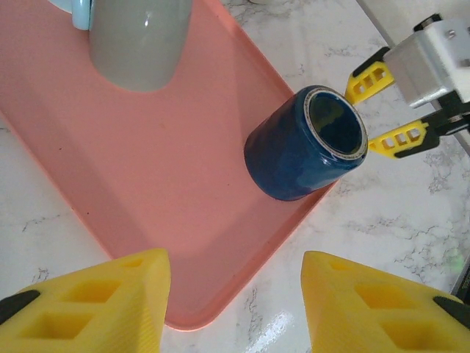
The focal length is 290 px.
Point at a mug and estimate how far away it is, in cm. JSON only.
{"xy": [305, 143], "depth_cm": 22.8}
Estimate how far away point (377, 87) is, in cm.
25.6
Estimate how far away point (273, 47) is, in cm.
38.9
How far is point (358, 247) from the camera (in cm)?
32.3
